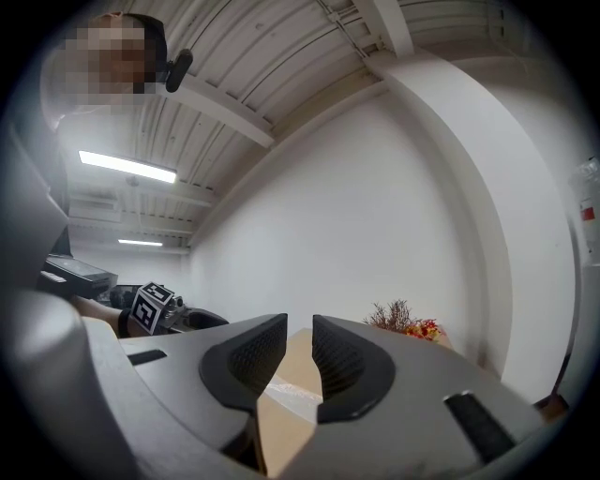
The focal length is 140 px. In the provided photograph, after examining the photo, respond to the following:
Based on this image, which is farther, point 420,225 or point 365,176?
point 365,176

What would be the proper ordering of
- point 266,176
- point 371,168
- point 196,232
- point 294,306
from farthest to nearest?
point 196,232 → point 266,176 → point 294,306 → point 371,168

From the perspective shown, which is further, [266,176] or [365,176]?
[266,176]

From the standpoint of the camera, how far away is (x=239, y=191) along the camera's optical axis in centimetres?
194.7

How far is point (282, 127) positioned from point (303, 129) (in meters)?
0.296

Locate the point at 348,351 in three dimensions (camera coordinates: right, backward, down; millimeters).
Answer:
(25, -62, 58)

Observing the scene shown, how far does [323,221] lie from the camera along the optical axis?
3.642ft

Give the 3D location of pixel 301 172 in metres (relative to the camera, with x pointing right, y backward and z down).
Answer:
(0.001, -1.285, -0.657)

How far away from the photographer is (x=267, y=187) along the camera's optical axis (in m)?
1.553

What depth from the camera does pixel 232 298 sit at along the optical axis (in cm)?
180.9

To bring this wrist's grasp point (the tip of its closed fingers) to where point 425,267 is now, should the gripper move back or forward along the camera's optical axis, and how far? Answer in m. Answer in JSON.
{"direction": "forward", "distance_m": 0.572}

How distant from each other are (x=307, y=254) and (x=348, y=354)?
3.629ft

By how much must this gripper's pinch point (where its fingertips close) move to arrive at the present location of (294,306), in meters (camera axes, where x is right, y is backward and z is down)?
(-0.050, -1.077, 0.523)

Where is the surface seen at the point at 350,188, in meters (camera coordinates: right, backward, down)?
(0.370, -1.005, -0.395)

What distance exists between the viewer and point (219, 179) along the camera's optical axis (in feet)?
6.772

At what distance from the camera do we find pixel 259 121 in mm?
1225

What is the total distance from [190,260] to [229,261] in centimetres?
236.3

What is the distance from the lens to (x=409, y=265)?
736mm

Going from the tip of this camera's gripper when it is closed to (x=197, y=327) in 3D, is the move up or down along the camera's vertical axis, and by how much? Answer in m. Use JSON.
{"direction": "down", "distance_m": 0.145}

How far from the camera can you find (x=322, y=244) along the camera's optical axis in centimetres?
110.3

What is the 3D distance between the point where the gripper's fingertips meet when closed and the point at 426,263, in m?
0.946

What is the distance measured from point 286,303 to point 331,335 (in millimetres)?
1282

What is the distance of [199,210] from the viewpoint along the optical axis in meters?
2.776

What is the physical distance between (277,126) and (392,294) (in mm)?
2007

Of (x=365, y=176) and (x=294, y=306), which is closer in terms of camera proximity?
(x=365, y=176)

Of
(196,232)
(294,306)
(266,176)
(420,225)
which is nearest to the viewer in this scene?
(420,225)

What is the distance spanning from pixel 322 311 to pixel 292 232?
713 millimetres
